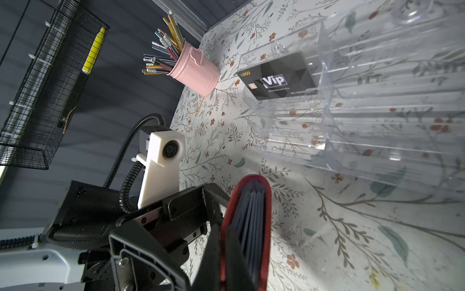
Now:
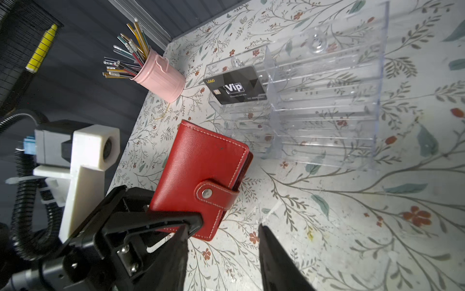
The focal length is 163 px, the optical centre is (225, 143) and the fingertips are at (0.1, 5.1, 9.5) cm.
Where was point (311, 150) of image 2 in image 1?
[381, 164]
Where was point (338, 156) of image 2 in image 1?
[430, 177]
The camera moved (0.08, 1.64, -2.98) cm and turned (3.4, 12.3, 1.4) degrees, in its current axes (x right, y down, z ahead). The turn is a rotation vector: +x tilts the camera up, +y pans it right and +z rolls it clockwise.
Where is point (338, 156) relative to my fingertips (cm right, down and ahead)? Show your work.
Same point in image 1: (430, 177)
Lens distortion: small
With the camera's turn undone = (430, 177) rotated by (-3.4, -12.3, -1.4) degrees = (360, 176)
Disparity in x = 360 − 338 = 22 px
Pixels from centre = 360 − 225 = 135 px
Depth = (focal length × move right − pixels from centre × move ahead) ÷ disparity = (163 × 0.08 − 135 × (-2.98)) ÷ 22 = (13.04 − (-402.3)) ÷ 22 = 415.34 ÷ 22 = 18.9 cm
Right of the camera = (x − centre x) × depth ÷ focal length = (338 − 225) × 18.9 ÷ 163 = 13.1 cm
Down from the camera = (y − centre y) × depth ÷ focal length = (156 − 143) × 18.9 ÷ 163 = 1.5 cm
From the fingertips = (right, down, depth) − fingertips = (13.1, 1.5, 18.9) − (0.1, 5.1, 9.5) = (13.0, -3.6, 9.4) cm
If I closed now, would that point be between the fingertips? no
